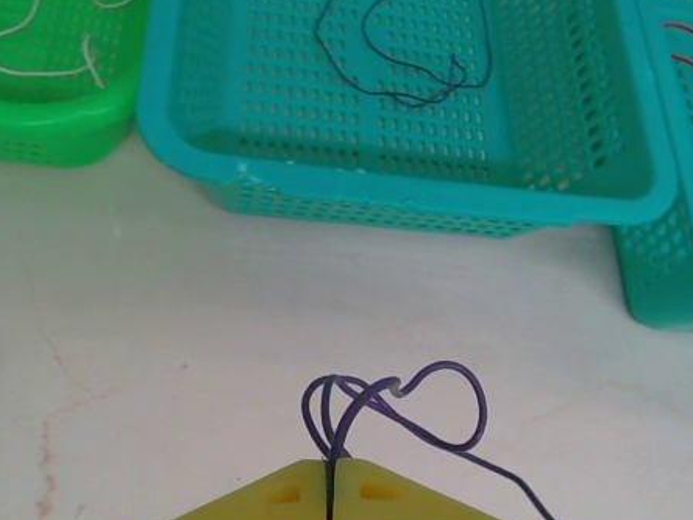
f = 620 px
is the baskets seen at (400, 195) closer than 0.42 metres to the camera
yes
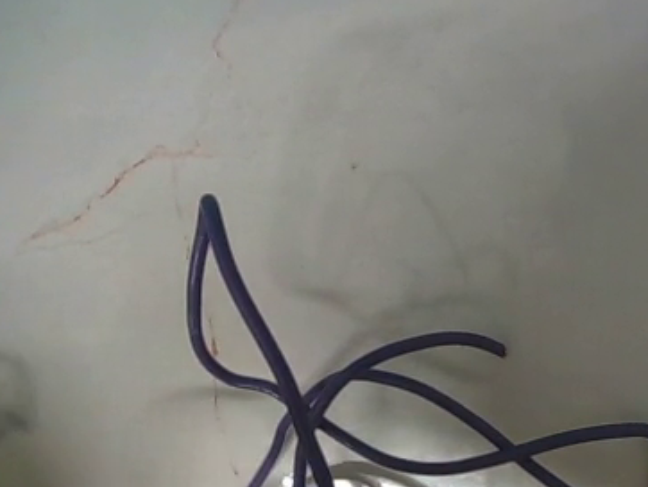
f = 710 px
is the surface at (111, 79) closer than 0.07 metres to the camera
no
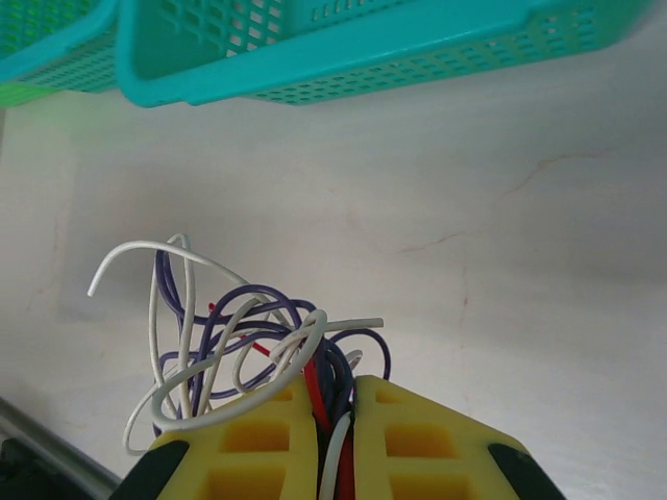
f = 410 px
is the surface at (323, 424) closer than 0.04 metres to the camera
no
